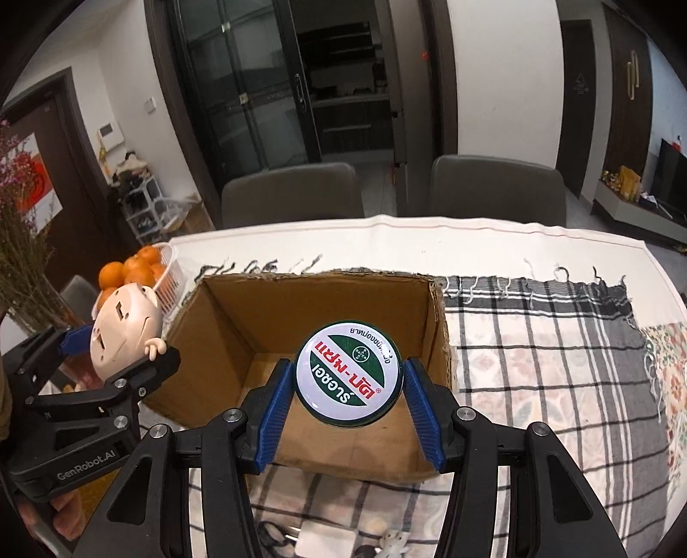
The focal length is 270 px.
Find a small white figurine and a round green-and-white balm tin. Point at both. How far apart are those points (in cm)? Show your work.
Small white figurine: pixel (127, 328), depth ~ 10.8 cm
Round green-and-white balm tin: pixel (349, 378), depth ~ 10.6 cm
Offset in the image plane ~ 12.3 cm
Depth offset = 10.8 - 10.6 = 0.2 cm
Total distance = sqrt(offset in the image plane**2 + depth offset**2) = sqrt(12.3**2 + 0.2**2) = 12.3 cm
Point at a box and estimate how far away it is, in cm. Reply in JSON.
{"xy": [237, 324], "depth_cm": 29.8}
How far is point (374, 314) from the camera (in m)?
0.243
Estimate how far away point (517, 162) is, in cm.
47.8
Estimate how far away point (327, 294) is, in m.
0.232
